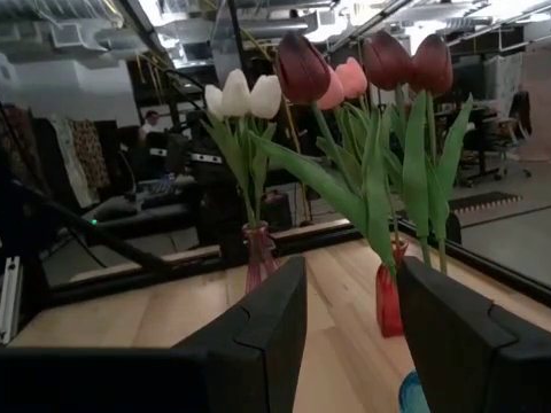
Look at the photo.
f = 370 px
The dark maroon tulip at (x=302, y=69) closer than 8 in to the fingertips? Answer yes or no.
yes

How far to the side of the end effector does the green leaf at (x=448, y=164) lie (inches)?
That's 3.1 in right.

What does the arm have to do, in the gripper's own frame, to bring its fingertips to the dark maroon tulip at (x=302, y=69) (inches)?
Move 0.9 in left, 2.2 in up and 5.9 in forward.

